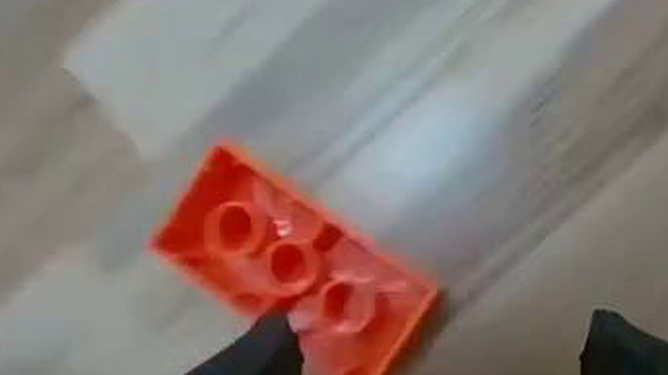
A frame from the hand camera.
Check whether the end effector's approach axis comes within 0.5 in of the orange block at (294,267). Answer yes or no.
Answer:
No.
